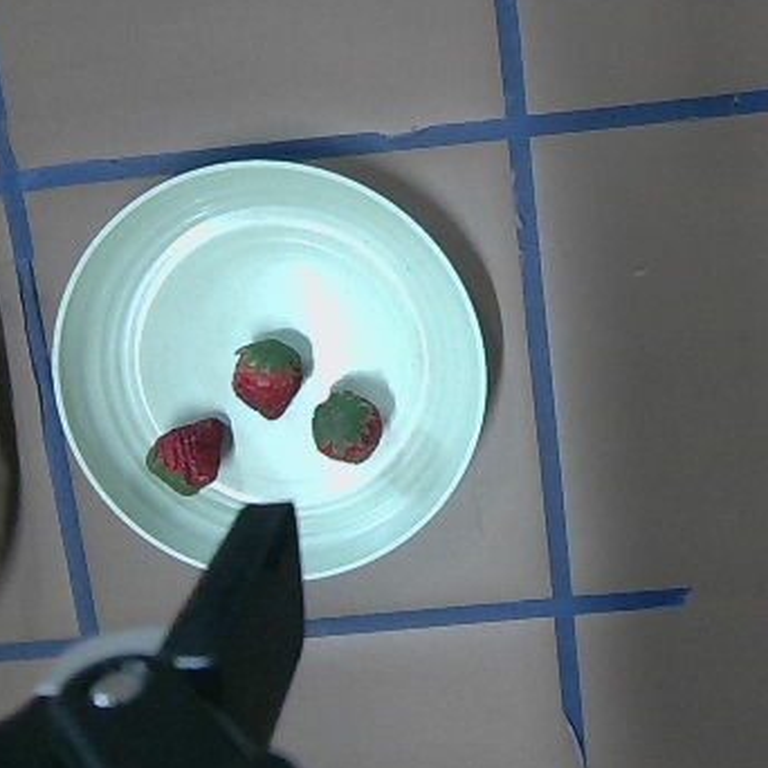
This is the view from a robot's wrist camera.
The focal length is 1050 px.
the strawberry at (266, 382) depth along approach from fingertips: 29.9 centimetres.
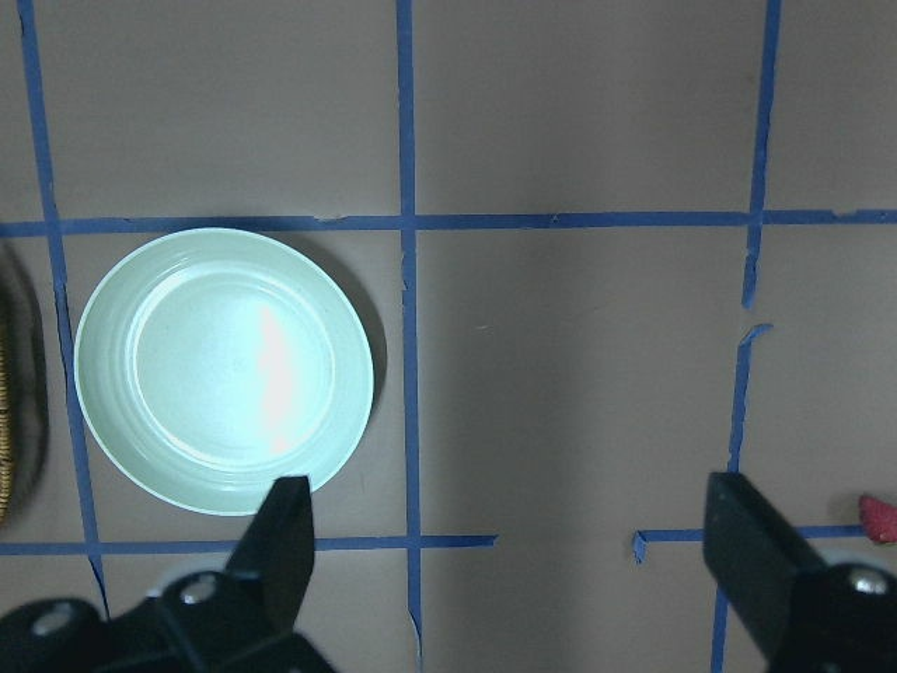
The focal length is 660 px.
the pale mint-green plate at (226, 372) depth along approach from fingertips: 29.4 centimetres.
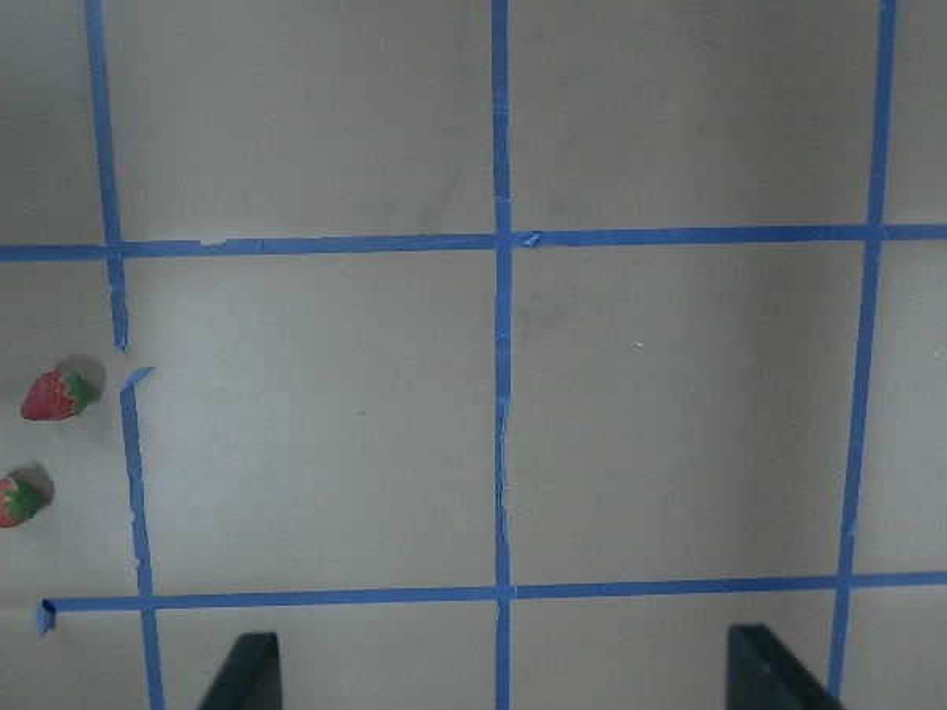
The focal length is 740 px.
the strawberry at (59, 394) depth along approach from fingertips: 28.9 centimetres.
